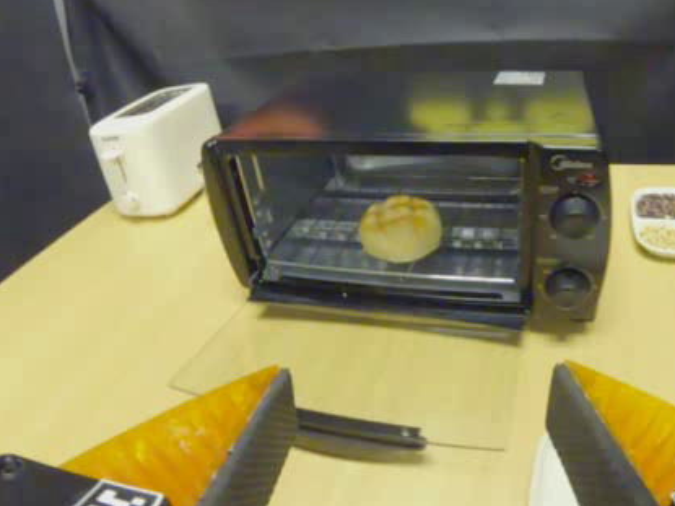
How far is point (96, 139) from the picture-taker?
68.1cm

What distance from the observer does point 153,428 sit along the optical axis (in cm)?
11.9

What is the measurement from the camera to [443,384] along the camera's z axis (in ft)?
1.342

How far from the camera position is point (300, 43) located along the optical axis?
85.1cm

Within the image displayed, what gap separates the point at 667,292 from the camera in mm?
426

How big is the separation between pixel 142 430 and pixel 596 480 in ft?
0.352

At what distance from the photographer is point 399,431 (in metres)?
0.328

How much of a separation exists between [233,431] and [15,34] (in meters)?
1.085

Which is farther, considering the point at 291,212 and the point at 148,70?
the point at 148,70

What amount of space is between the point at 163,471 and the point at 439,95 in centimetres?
45.0

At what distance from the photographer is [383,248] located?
0.487m

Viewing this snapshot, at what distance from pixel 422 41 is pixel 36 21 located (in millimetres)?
796

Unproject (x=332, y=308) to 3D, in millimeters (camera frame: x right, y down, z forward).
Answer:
(-5, 60, 498)

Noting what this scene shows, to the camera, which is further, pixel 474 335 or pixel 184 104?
pixel 184 104

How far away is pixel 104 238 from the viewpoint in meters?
0.710

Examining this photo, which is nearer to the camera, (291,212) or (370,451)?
(370,451)

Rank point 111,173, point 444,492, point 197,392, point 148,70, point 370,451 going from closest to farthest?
point 444,492
point 370,451
point 197,392
point 111,173
point 148,70

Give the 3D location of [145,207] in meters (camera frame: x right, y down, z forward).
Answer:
(-0.282, -0.066, 0.726)

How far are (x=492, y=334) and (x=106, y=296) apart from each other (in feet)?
1.420

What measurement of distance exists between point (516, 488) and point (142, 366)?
349 mm

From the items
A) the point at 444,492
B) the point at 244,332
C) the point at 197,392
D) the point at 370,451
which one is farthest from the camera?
the point at 244,332

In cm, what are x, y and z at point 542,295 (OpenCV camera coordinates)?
(17.1, 4.5, 41.7)

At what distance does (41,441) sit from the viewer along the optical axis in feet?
1.288
